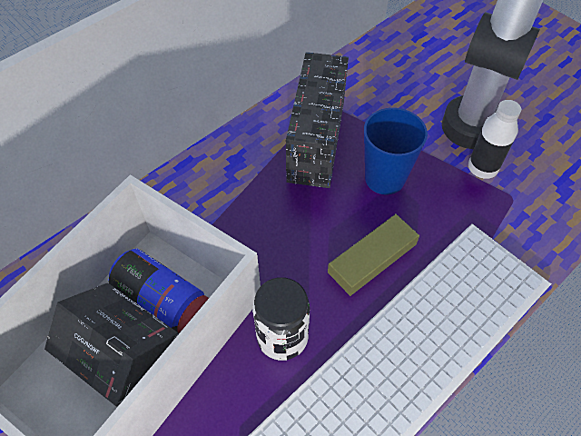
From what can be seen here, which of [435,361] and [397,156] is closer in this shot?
[435,361]

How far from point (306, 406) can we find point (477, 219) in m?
0.370

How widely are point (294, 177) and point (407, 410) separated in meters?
0.363

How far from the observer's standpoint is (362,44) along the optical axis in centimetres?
103.9

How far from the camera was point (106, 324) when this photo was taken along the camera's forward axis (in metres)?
0.646

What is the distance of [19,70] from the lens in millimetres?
849

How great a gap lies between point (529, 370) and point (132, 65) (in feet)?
3.839

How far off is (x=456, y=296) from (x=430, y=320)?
49 millimetres

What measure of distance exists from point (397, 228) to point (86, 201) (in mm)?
647

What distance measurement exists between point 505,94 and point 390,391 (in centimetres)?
55.9

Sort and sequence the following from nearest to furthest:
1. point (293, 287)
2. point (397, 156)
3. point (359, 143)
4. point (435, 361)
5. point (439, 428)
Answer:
1. point (293, 287)
2. point (435, 361)
3. point (397, 156)
4. point (359, 143)
5. point (439, 428)

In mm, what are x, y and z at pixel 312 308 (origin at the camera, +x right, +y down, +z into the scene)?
(29, 119, 758)

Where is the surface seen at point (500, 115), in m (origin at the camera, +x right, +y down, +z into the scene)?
(0.285, -0.139, 0.780)

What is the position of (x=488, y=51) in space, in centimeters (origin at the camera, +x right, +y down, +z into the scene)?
(26.4, -22.2, 76.5)

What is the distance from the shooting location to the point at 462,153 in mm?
902

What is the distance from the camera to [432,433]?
4.445 ft

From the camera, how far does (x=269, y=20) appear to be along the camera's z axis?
3.822 ft

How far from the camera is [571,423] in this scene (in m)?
1.366

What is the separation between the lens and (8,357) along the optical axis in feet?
2.252

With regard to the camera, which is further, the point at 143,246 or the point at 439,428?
the point at 439,428

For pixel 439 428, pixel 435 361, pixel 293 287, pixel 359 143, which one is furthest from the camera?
pixel 439 428

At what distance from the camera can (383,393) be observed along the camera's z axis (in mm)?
680

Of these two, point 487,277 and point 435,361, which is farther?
point 487,277
